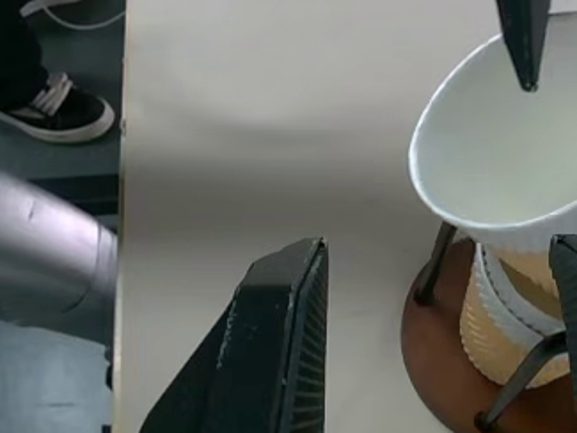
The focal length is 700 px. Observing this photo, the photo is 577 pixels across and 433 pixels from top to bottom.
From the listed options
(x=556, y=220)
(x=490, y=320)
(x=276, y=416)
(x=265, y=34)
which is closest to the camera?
(x=276, y=416)

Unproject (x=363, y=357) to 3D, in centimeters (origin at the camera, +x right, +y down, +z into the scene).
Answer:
(3.5, 6.6, 32.8)

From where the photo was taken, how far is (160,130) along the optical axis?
39.4cm

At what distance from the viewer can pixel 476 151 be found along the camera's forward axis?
0.213 m

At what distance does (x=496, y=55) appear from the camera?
8.31 inches

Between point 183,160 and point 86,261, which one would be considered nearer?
point 183,160

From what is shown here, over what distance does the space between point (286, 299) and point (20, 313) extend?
0.439m

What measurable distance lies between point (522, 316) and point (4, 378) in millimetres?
1161

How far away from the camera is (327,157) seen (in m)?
0.381

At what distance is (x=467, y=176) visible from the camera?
21.0cm

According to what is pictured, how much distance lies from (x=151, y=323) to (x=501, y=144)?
0.200 m

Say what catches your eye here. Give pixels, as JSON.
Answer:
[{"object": "paper cups", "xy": [544, 178]}, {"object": "wire cup holder", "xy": [446, 373]}]

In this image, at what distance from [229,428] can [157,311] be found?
0.290 m

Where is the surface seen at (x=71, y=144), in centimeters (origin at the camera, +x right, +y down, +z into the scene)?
(-42.4, -14.3, 143.5)

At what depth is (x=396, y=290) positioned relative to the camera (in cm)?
34.2

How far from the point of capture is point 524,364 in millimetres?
225

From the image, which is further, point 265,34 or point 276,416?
point 265,34

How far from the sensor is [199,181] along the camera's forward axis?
37.8cm
